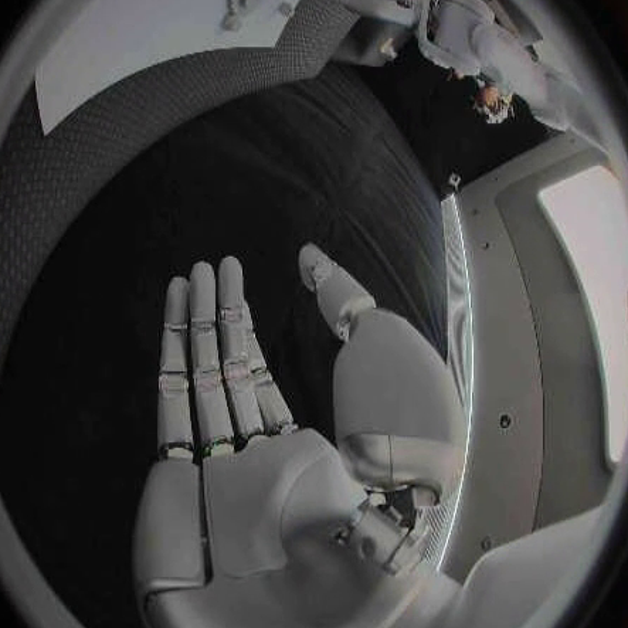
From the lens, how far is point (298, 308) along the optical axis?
662 mm

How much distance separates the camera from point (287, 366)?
591 mm

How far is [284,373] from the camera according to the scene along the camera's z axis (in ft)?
1.90

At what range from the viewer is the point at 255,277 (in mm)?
584

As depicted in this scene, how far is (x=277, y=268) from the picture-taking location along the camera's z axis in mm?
642

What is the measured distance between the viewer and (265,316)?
1.900ft

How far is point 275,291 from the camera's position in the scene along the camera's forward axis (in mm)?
619

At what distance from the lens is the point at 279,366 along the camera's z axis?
0.57 metres

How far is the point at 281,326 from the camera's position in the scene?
1.988ft
